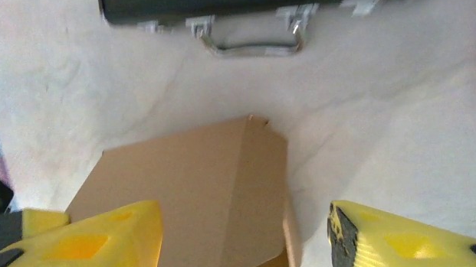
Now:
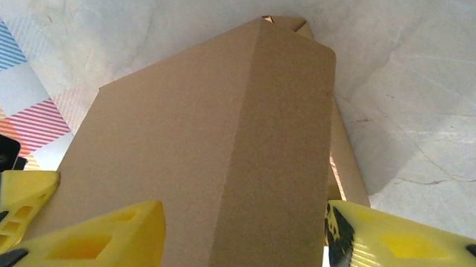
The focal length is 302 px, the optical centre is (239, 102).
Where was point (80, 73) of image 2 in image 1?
[59, 136]
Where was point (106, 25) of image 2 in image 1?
[108, 102]
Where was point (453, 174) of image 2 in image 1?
hidden
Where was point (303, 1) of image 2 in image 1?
[270, 112]
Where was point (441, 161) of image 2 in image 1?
hidden
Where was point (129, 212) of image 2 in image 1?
on the gripper
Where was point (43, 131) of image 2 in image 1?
out of view
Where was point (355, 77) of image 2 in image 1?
[297, 162]
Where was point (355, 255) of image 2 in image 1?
on the gripper
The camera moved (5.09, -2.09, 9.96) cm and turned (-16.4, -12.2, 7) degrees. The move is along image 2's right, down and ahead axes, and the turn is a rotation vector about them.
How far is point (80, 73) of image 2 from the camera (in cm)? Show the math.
Match in image 1: (59, 136)
Lens distortion: small
With the camera's turn undone = (59, 136) rotated by (16.4, 12.2, -7) degrees = (137, 66)
Disparity in x = 137 - 80 = 57 px
Pixels from centre = 137 - 239 = -102 px
Depth = (focal length * move right - pixels from centre * move ahead) / disparity = (302 * 5.09 - (-102) * 9.96) / 57 = (1537.18 - (-1015.92)) / 57 = 2553.1 / 57 = 44.8 cm
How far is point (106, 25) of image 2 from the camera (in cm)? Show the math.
Match in image 1: (108, 102)
Lens distortion: small
With the camera's turn undone = (108, 102) rotated by (16.4, 12.2, -7) degrees = (172, 28)
Disparity in x = 172 - 106 = 66 px
Pixels from centre = 172 - 239 = -67 px
Depth = (focal length * move right - pixels from centre * move ahead) / disparity = (302 * 5.09 - (-67) * 9.96) / 66 = (1537.18 - (-667.32)) / 66 = 2204.5 / 66 = 33.4 cm
